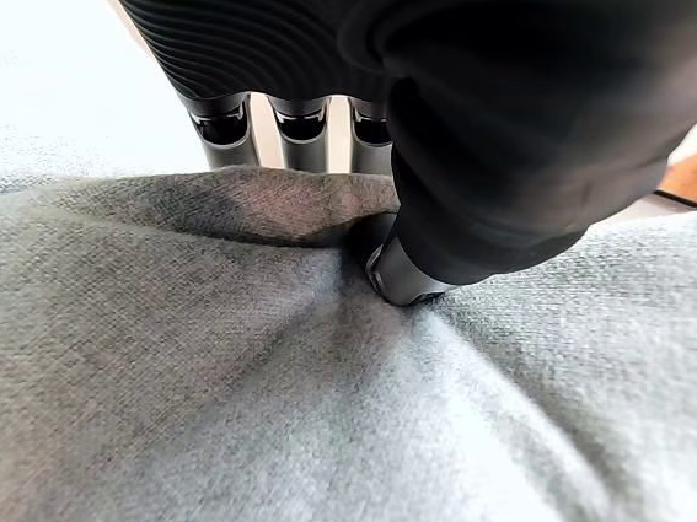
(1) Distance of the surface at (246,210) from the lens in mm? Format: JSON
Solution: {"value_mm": 91}
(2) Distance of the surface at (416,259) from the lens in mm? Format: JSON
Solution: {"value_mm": 82}
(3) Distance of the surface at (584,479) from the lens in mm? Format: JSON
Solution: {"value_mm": 92}
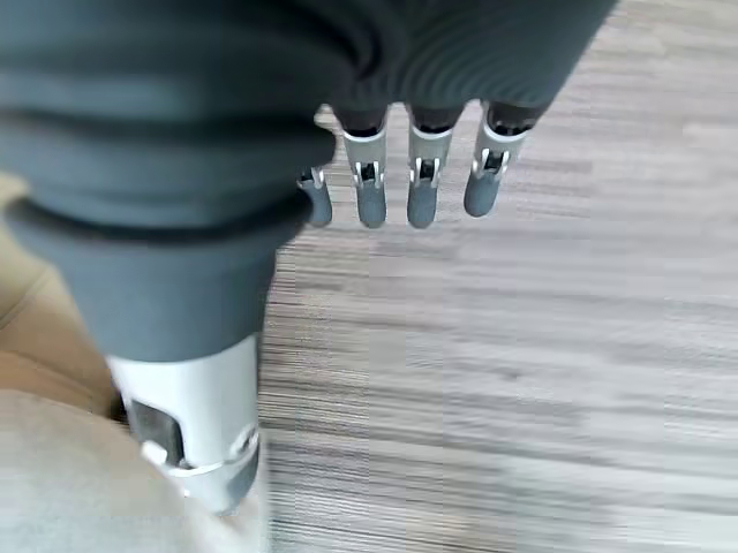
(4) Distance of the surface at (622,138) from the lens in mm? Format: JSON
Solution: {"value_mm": 651}
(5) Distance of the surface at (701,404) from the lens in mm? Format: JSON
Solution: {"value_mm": 424}
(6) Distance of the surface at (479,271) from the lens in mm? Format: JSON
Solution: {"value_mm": 521}
